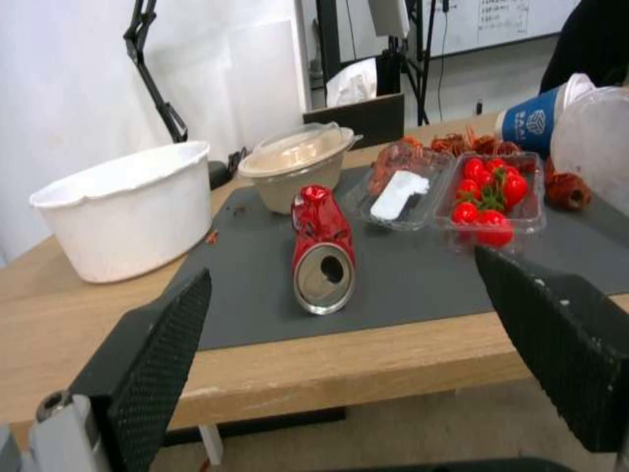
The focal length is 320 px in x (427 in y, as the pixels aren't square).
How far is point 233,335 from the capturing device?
285mm

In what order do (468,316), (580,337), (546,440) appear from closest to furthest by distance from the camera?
1. (580,337)
2. (468,316)
3. (546,440)

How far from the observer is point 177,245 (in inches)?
16.63

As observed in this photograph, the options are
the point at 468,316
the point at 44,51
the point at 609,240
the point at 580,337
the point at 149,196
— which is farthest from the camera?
the point at 44,51

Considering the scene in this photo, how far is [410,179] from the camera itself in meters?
0.455

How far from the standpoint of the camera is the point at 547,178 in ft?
1.255

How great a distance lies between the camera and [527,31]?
241.5 cm

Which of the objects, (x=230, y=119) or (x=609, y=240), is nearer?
(x=609, y=240)

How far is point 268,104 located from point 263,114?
0.88 inches

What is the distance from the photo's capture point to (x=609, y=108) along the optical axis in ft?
1.124

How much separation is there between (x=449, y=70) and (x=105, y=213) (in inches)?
111.90

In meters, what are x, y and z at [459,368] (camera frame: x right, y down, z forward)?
(0.103, 0.069, 0.225)

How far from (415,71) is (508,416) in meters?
1.561

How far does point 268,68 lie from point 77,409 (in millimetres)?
755

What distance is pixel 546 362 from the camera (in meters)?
0.083

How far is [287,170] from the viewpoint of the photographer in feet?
1.385

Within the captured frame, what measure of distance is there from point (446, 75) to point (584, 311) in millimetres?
2968

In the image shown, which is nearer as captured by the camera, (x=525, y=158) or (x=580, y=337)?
(x=580, y=337)

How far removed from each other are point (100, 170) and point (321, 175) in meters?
0.361

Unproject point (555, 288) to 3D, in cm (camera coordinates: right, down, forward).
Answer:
(6.4, 1.0, 8.4)

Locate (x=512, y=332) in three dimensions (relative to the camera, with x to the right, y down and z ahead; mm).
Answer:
(61, 22, 98)

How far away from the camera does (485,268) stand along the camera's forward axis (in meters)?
0.114

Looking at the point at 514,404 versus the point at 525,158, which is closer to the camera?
the point at 525,158
